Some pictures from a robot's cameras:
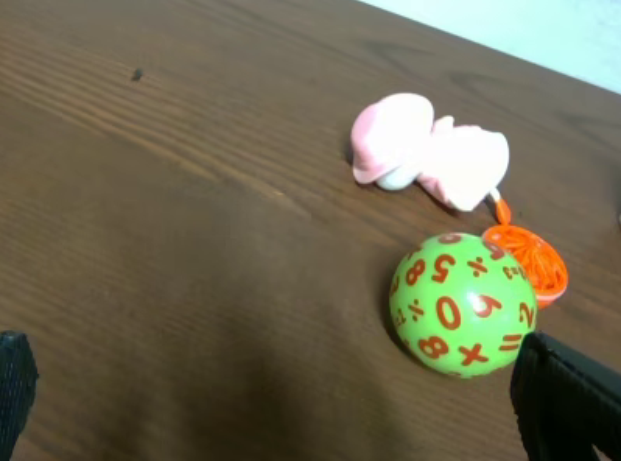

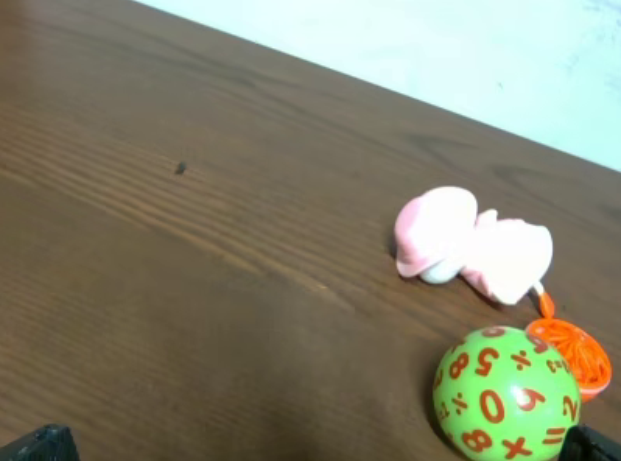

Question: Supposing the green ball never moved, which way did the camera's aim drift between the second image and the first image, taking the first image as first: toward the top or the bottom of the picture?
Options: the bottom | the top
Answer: the top

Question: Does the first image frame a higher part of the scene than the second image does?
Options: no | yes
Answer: no

